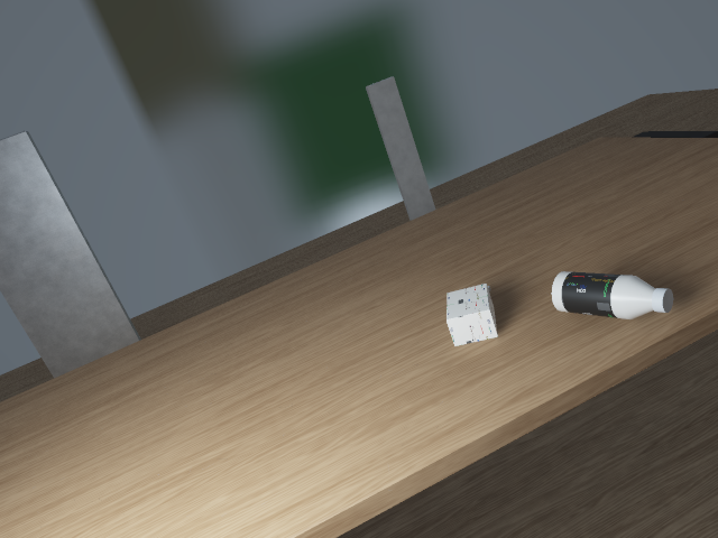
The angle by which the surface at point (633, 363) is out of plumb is 0°.
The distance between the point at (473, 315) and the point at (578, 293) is 0.142 meters.
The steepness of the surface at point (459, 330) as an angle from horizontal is 90°.
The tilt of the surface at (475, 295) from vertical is 90°.
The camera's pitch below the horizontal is 19°.
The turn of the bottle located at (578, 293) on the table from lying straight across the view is 49°.
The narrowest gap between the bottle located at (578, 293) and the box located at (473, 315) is 0.085 meters.
